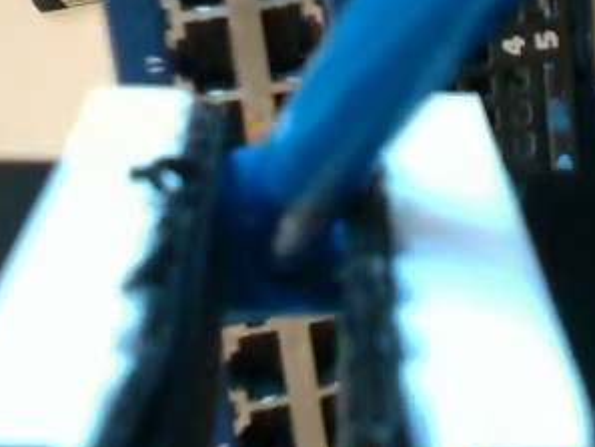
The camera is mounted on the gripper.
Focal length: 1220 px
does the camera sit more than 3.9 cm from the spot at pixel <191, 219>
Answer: Yes.
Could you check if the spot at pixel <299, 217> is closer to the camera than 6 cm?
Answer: No.
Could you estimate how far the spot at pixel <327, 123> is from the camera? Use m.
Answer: Approximately 0.084 m.
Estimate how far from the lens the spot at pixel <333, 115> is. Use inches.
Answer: Approximately 3.3 in.
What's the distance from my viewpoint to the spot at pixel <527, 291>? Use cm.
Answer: Approximately 7.8 cm.
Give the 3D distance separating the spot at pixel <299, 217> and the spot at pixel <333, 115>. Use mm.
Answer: Approximately 13 mm.
